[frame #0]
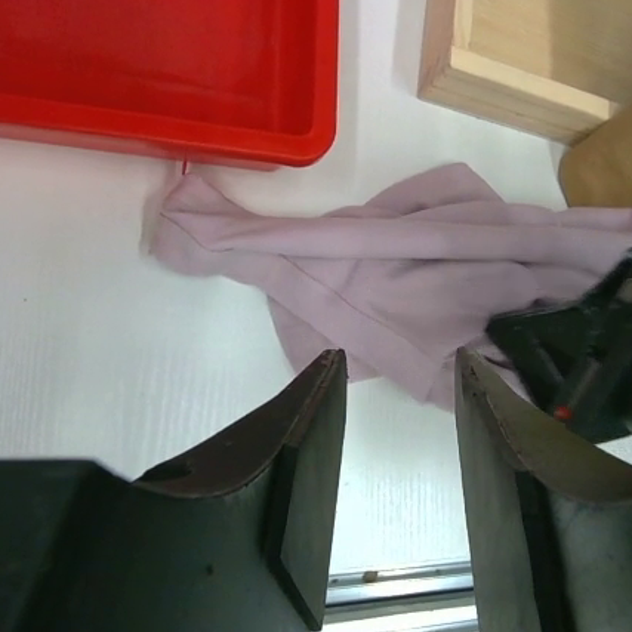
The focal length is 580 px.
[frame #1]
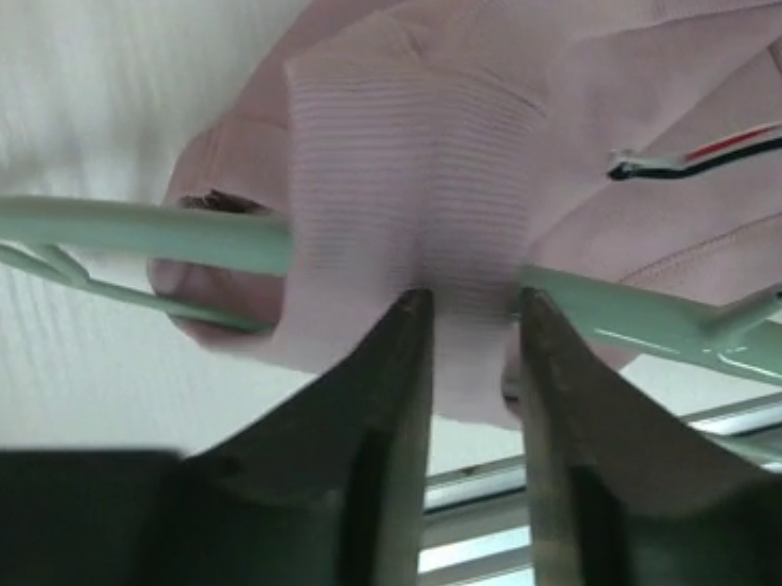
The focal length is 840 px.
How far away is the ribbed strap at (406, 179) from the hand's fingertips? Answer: 1.1 inches
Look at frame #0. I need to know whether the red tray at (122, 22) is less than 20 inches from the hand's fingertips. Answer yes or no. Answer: Yes
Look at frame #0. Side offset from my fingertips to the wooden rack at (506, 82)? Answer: Right by 2.8 inches
